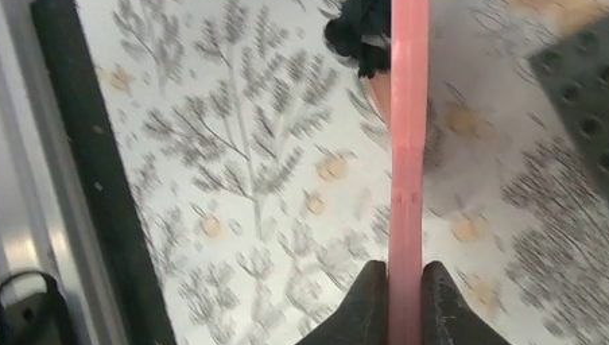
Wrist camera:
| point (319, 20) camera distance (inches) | 11.3 |
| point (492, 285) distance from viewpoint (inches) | 9.2 |
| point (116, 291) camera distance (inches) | 12.9 |
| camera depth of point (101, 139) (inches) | 13.4 |
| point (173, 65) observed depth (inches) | 12.5 |
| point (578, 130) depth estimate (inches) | 8.6 |
